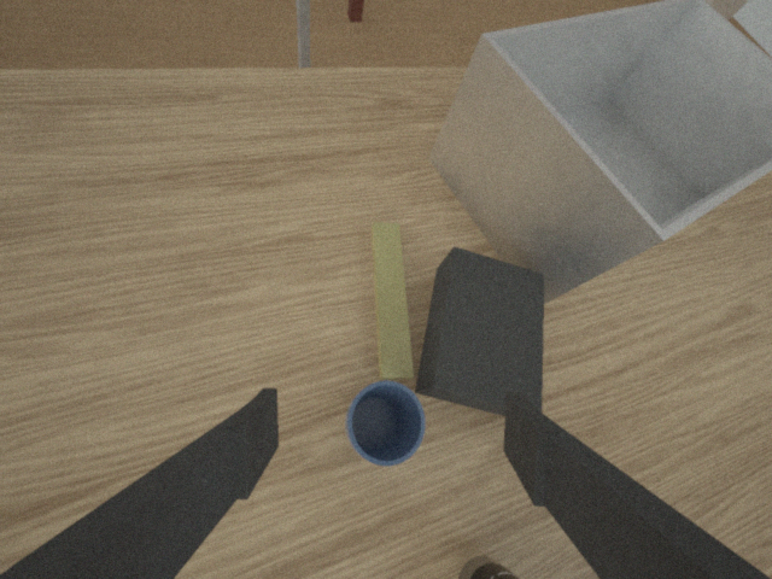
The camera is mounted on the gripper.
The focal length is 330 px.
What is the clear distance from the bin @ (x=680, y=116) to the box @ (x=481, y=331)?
about 1.0 cm

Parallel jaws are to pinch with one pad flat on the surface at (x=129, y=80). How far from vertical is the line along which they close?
about 0 degrees

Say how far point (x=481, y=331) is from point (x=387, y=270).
about 10.2 cm

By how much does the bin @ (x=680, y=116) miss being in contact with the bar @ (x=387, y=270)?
about 8.9 cm

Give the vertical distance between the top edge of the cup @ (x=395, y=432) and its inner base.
about 5.2 cm

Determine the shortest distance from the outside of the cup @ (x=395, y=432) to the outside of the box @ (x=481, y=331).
about 1.6 cm

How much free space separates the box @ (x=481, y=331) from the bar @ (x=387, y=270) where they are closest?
about 0.6 cm

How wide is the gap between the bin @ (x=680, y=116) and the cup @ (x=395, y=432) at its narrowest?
about 17.7 cm

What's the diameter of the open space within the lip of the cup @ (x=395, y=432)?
about 4.7 cm

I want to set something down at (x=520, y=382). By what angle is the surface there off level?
about 0 degrees

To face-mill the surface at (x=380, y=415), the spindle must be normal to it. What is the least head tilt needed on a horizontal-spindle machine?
about 90 degrees

